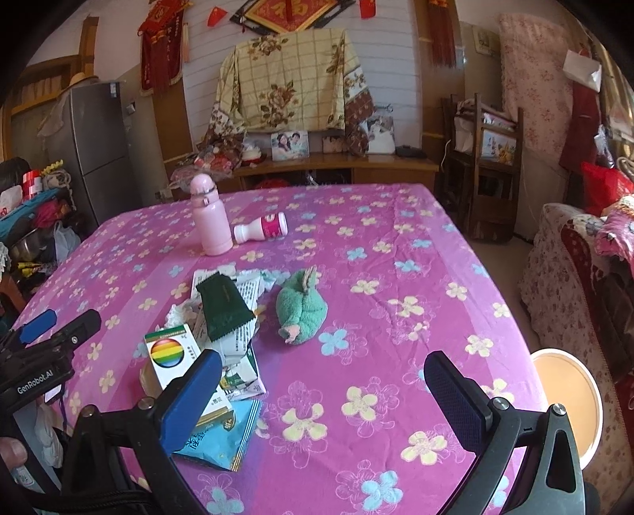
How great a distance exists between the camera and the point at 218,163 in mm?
1360

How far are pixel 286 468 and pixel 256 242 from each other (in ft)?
1.407

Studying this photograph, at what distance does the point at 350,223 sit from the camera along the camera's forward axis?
541mm

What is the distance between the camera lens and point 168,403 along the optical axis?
64 mm

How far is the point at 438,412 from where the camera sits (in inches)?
7.85

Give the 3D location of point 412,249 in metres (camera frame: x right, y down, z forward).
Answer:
(0.173, -0.056, 0.438)

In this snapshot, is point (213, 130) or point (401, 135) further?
point (401, 135)

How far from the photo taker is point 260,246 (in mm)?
485

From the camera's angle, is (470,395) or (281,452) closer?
(470,395)

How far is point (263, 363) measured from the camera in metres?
0.269

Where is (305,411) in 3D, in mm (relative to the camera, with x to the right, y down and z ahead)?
(-16, 132, 218)

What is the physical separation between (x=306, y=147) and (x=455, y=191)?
1.071m

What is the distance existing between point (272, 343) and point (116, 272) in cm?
51.2

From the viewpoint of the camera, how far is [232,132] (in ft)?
4.374

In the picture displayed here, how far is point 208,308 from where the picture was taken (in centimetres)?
23.3

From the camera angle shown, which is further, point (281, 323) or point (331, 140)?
point (331, 140)

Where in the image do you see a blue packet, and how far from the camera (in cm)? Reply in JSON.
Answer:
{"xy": [222, 440], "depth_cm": 17.1}

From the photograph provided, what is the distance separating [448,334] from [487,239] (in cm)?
138.5
